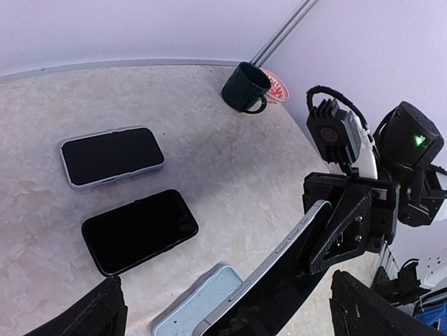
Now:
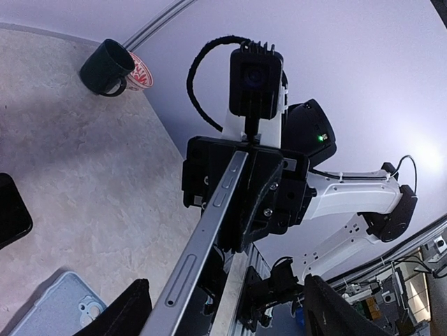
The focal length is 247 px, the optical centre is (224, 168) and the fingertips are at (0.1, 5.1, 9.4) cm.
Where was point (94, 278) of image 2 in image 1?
[246, 271]
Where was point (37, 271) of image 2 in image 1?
[199, 265]
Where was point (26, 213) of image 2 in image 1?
[193, 219]
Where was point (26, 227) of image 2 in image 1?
[193, 230]
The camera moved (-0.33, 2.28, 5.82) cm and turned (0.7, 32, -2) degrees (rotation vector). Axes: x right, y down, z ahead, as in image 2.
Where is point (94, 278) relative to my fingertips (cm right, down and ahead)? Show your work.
Match in image 1: (246, 271)
Lens distortion: too large to triangulate
Depth ≈ 25.8 cm
Right of the camera ≈ -16.2 cm
Down from the camera ≈ 13.7 cm
Offset = (right, down, depth) - fingertips = (-16.2, 13.7, 25.8) - (0.1, 5.1, 9.4) = (-16.3, 8.6, 16.4) cm
Between the fingers? no
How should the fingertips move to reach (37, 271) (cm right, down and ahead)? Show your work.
Match in image 1: (199, 265)
Lens distortion: too large to triangulate
Depth ≈ 19.6 cm
Right of the camera ≈ -20.1 cm
Down from the camera ≈ 11.0 cm
Offset = (right, down, depth) - fingertips = (-20.1, 11.0, 19.6) - (0.1, 5.1, 9.4) = (-20.2, 5.9, 10.2) cm
Between the fingers? no
